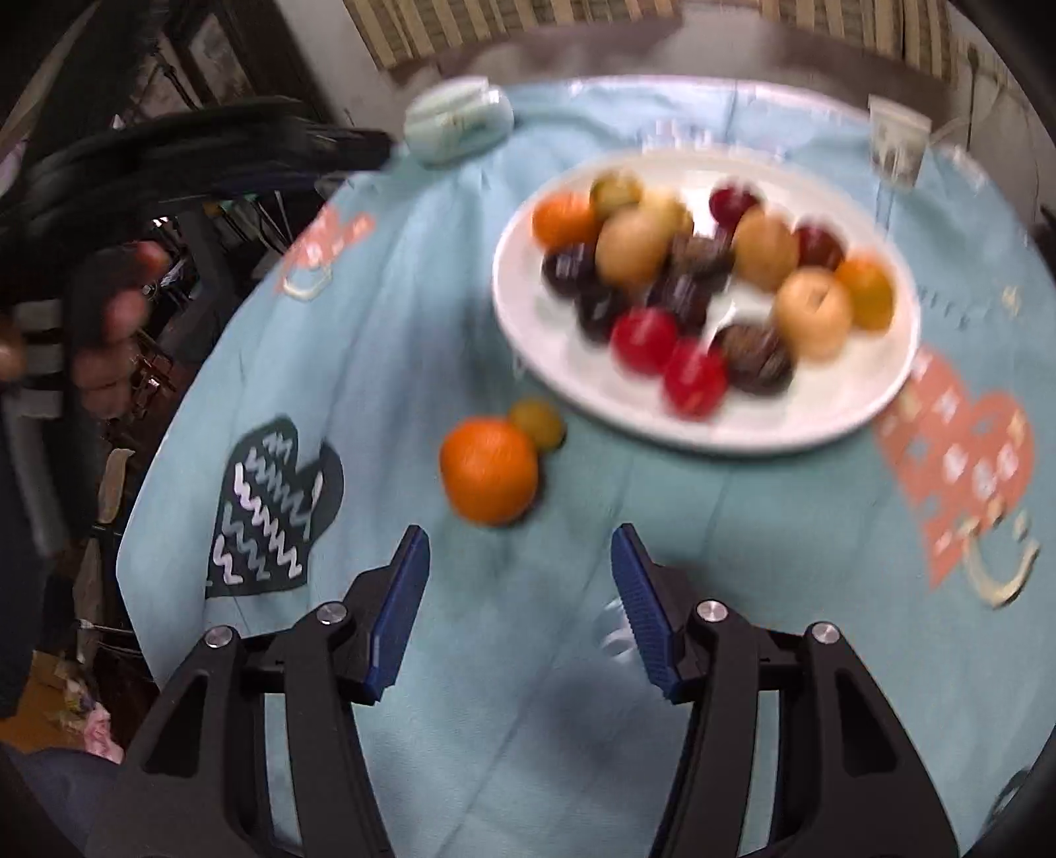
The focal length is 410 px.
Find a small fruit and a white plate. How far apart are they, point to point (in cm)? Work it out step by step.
Small fruit: at (489, 462), depth ~ 16.3 cm
White plate: at (826, 403), depth ~ 15.0 cm
Difference in the image plane ~ 15.7 cm
Depth difference = 16.3 - 15.0 = 1.3 cm
Straight-line distance = sqrt(difference in the image plane**2 + depth difference**2) = sqrt(15.7**2 + 1.3**2) = 15.8 cm
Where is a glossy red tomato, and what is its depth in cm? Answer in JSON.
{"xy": [647, 332], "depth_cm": 17.2}
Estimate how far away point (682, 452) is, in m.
0.174
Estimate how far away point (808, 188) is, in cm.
19.4
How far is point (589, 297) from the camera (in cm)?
19.5
